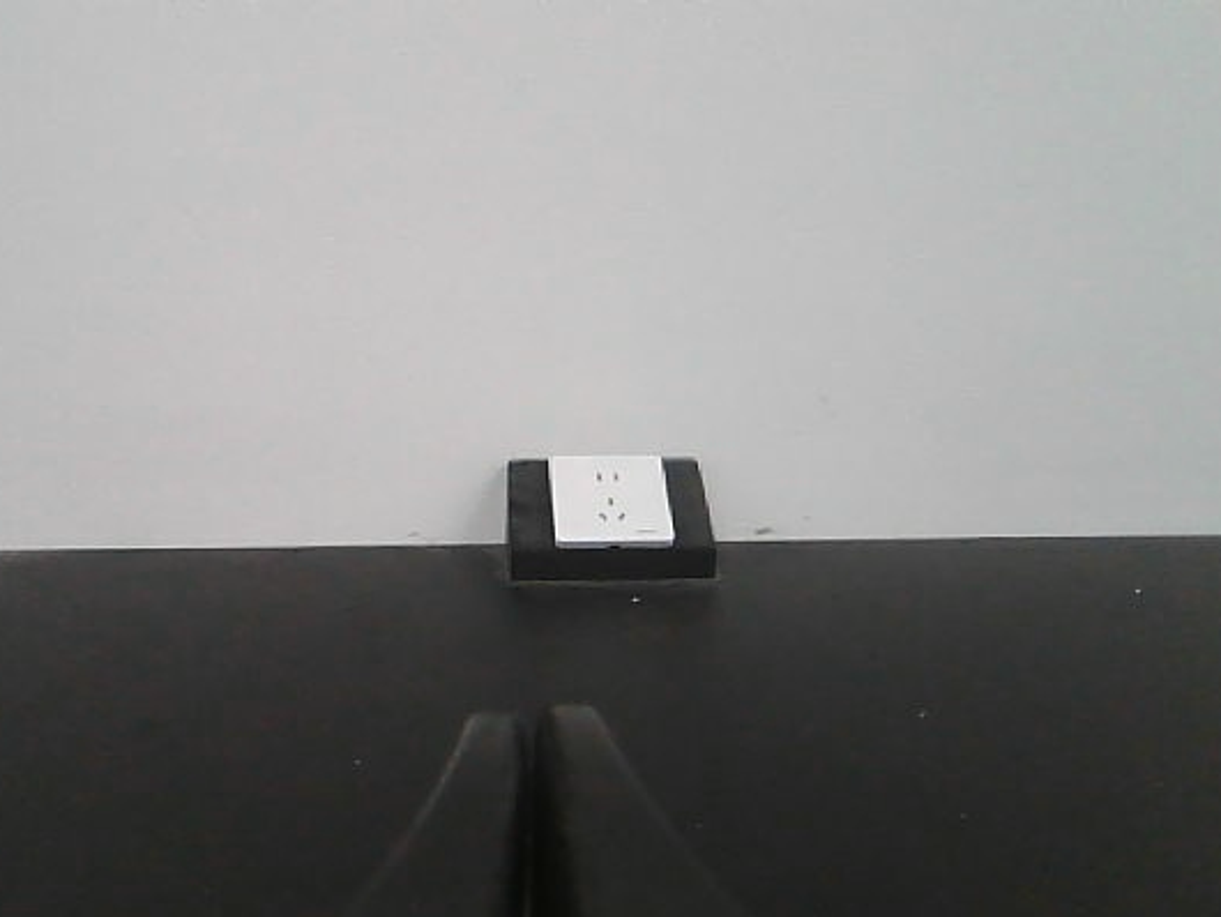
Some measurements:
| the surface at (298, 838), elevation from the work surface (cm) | 0.0 |
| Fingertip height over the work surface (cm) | 20.9 |
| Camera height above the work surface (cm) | 27.1 |
